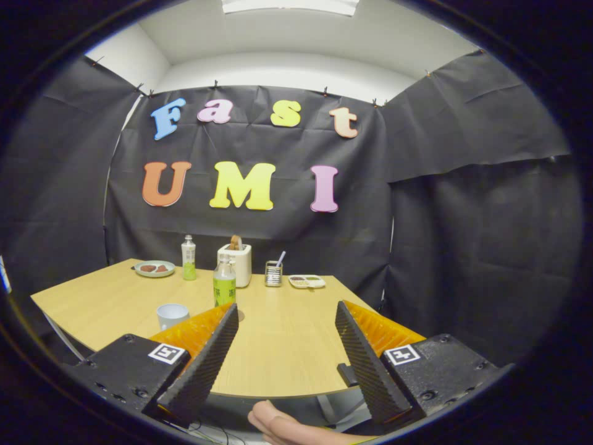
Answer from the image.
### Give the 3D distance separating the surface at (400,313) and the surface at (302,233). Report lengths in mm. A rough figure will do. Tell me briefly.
Measured in 3D, the distance from the surface at (400,313) to the surface at (302,233) is 792 mm.

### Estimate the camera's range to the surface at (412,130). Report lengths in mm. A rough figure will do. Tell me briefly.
The surface at (412,130) sits 896 mm from the camera.

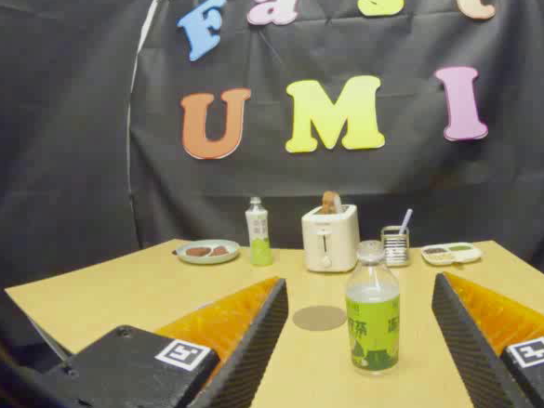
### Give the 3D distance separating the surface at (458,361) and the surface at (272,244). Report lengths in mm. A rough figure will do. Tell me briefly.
Measured in 3D, the distance from the surface at (458,361) to the surface at (272,244) is 987 mm.

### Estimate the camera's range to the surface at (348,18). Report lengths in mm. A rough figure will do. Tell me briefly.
The surface at (348,18) sits 907 mm from the camera.

